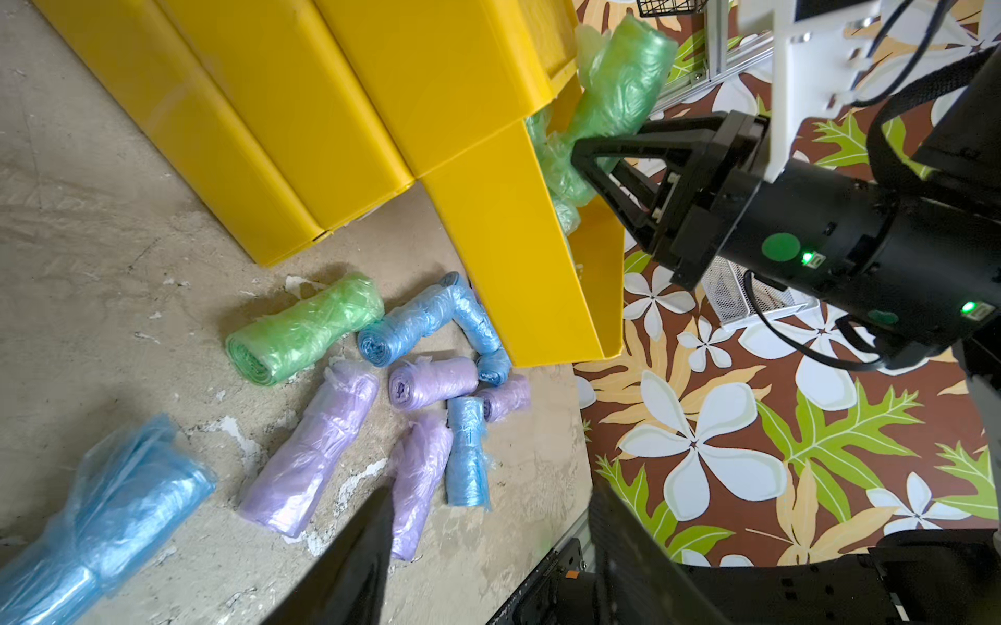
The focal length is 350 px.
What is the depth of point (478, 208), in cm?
16.9
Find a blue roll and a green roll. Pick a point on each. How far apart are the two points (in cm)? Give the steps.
Blue roll: at (467, 487), depth: about 34.1 cm
Green roll: at (272, 348), depth: about 21.2 cm
Offset across the image: about 17.7 cm
Depth offset = 34.1 - 21.2 = 12.9 cm
Distance = sqrt(offset across the image^2 + depth offset^2) = sqrt(17.7^2 + 12.9^2) = 21.9 cm
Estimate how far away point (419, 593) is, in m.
0.30
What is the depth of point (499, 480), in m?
0.43
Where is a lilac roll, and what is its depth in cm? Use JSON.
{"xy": [283, 496], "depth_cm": 20.3}
